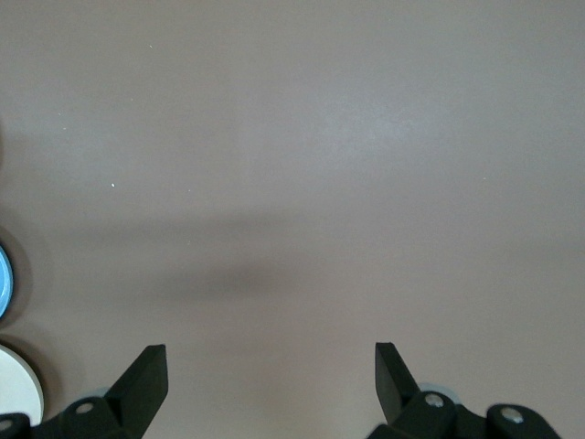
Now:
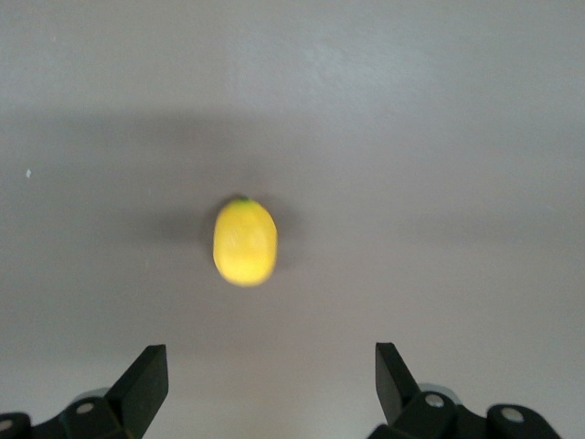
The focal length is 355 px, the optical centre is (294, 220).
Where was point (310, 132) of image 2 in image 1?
[295, 138]
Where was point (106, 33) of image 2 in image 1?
[163, 91]
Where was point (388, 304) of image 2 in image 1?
[371, 264]
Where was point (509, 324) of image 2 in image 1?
[476, 277]
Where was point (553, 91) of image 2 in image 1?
[463, 92]
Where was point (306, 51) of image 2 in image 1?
[287, 87]
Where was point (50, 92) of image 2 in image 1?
[129, 131]
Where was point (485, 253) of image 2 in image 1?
[441, 217]
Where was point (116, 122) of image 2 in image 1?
[169, 145]
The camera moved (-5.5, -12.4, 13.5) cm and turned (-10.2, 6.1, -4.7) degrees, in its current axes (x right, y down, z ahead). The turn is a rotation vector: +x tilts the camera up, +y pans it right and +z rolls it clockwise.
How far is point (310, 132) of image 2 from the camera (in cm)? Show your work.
Match in image 1: (295, 138)
Lens distortion: small
Without the rotation = (295, 138) rotated by (10.2, -6.1, 4.7) degrees = (266, 66)
Shift in y = 66 - 132 = -66 px
Pixels from centre = 66 - 220 = -154 px
Depth = (focal length * move down - pixels from centre * move ahead) / shift = (355 * (-12.4) - (-154) * 13.5) / (-66) = (-4402 - (-2079)) / (-66) = -2323 / (-66) = 35.2 cm
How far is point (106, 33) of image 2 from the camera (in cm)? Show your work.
Match in image 1: (163, 91)
Lens distortion: small
Without the rotation = (163, 91) rotated by (10.2, -6.1, 4.7) degrees = (119, -9)
Shift in y = -9 - 33 = -42 px
Pixels from centre = -9 - 220 = -229 px
Depth = (focal length * move down - pixels from centre * move ahead) / shift = (355 * (-12.4) - (-229) * 13.5) / (-42) = (-4402 - (-3091.5)) / (-42) = -1310.5 / (-42) = 31.2 cm
